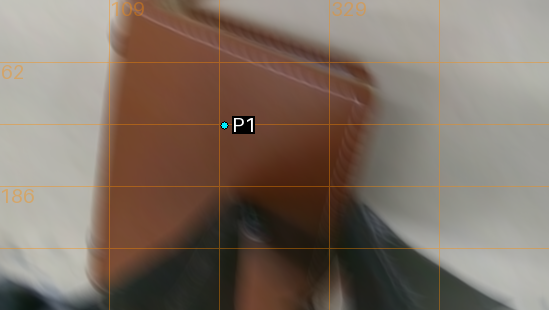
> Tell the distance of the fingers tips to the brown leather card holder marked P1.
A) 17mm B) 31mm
B)
